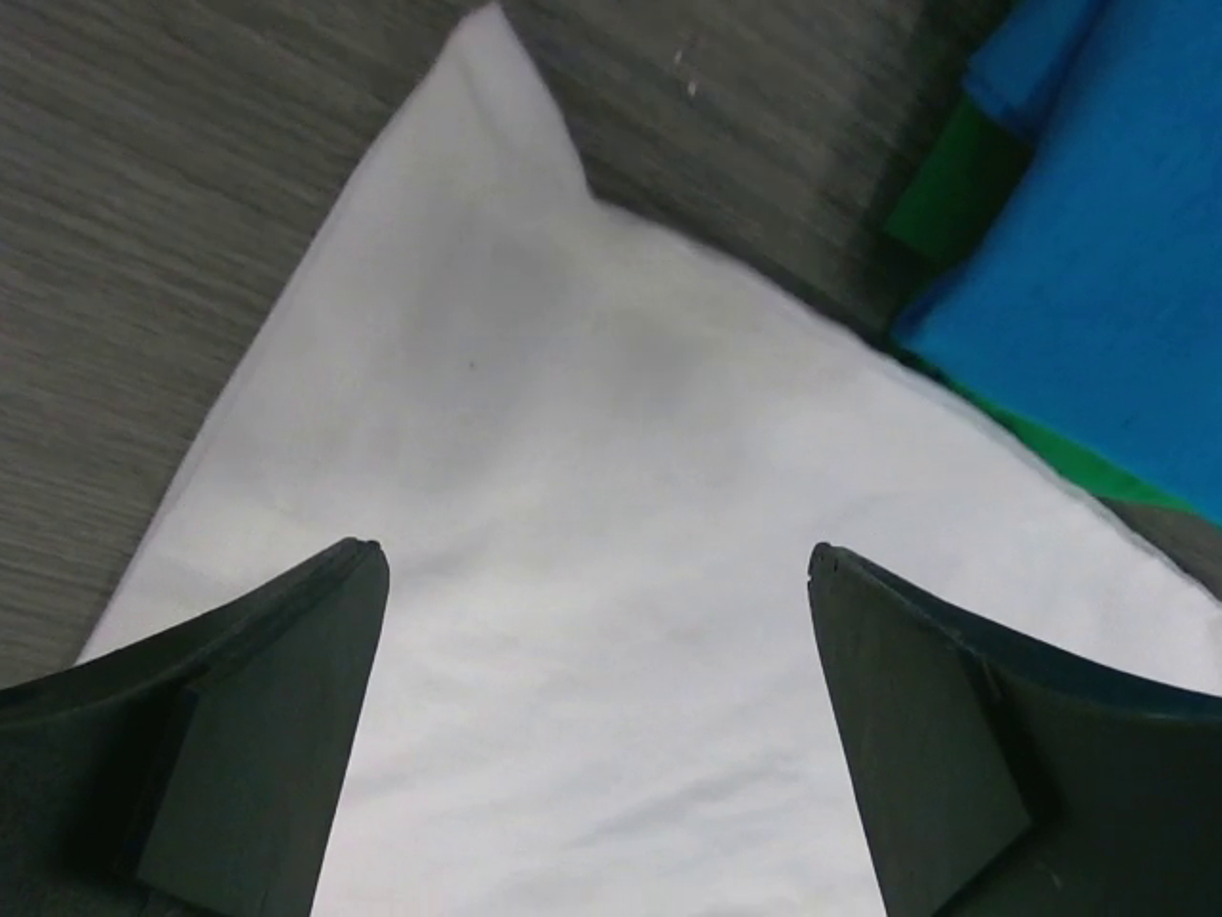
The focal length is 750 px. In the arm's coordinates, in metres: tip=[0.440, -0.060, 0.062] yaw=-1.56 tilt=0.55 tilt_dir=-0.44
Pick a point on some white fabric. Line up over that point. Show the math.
White fabric: at (596, 438)
Spot straight below the gripper: (554, 475)
Error right in the image ≈ 0.011 m
Error up in the image ≈ 0.009 m
Image right, in the arm's axes = (cos(yaw), sin(yaw)) = (cos(-1.56), sin(-1.56)) = (0.011, -1.000)
Image up, in the arm's axes = (-sin(yaw), cos(yaw)) = (1.000, 0.011)
Move = error right * image right + error up * image up = 0.011 * (0.011, -1.000) + 0.009 * (1.000, 0.011) = (0.009, -0.011) m
New position = tip + move = (0.440, -0.060) + (0.009, -0.011) = (0.449, -0.071) m
Length of the move = sqrt(0.009^2 + (-0.011)^2) = 0.014 m
Lined up to begin with (within 0.02 m)? 0.014 < 0.02, so yes
